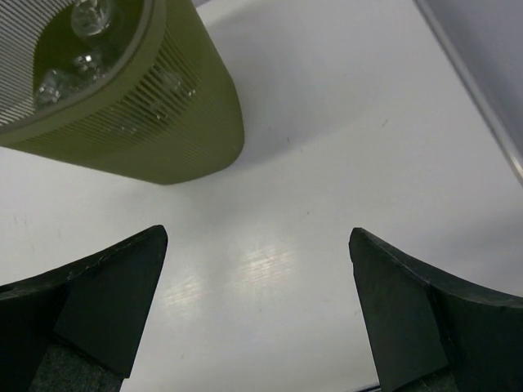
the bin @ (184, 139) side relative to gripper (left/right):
left
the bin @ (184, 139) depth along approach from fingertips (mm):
209
